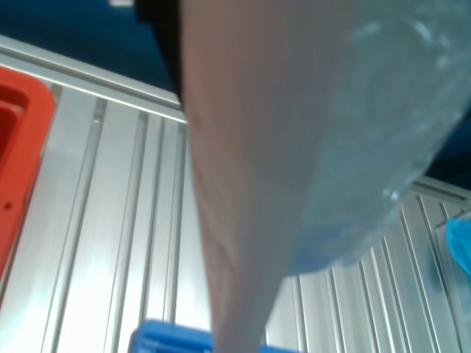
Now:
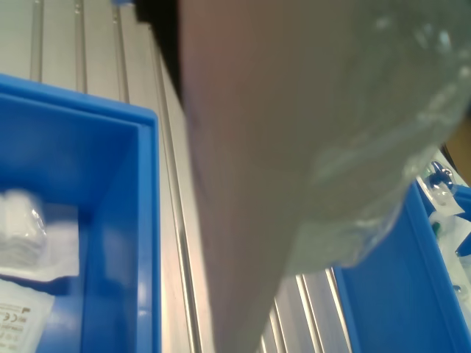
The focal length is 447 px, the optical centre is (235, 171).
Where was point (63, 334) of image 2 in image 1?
out of view
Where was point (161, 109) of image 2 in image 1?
[329, 281]
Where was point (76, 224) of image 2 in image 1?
out of view
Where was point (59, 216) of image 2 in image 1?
out of view
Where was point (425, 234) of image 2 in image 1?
out of view
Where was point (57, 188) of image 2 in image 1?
out of view
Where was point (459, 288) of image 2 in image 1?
out of view
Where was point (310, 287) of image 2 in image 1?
out of view
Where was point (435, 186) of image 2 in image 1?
out of view
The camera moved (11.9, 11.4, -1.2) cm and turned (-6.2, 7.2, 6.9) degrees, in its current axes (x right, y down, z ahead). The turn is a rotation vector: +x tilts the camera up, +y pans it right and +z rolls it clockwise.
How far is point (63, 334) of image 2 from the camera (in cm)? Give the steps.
In image 1: out of view, so can't triangulate
Estimated depth ≈ 30.6 cm
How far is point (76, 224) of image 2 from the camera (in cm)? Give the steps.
In image 1: out of view, so can't triangulate
Estimated depth ≈ 33.7 cm
